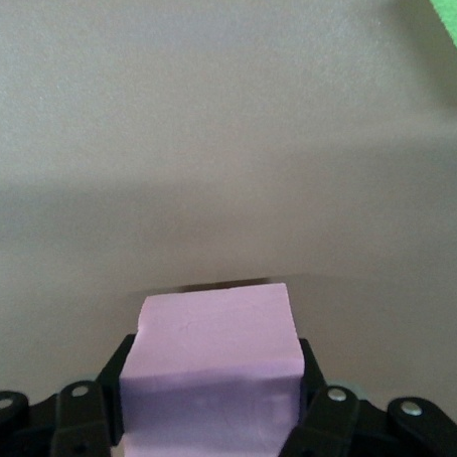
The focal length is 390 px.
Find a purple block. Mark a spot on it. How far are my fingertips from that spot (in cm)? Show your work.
Where the fingertips would meet: pixel (217, 367), depth ~ 16.4 cm
Purple block: pixel (210, 378), depth ~ 11.6 cm
Forward = object depth - fingertip depth = 11.6 - 16.4 = -4.8 cm
Right of the fingertips ~ 0.1 cm
Down from the fingertips ~ -1.5 cm
Straight-line distance = sqrt(forward**2 + right**2 + down**2) = sqrt((-4.8)**2 + 0.1**2 + (-1.5)**2) = 5.0 cm
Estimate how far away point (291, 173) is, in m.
0.178
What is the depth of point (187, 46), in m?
0.164
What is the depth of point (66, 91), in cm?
16.7
